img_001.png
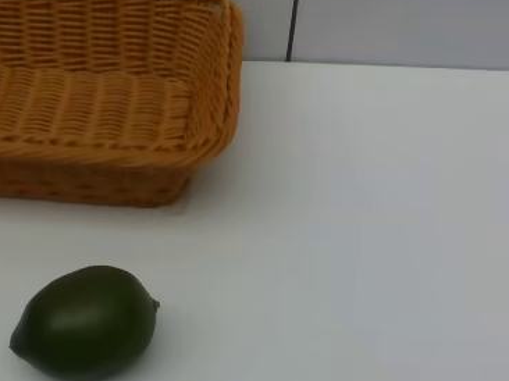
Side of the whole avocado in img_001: left.
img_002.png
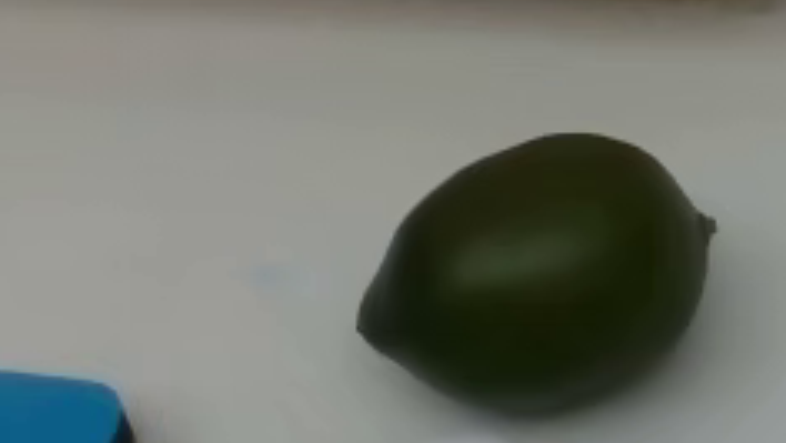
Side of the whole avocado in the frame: right.
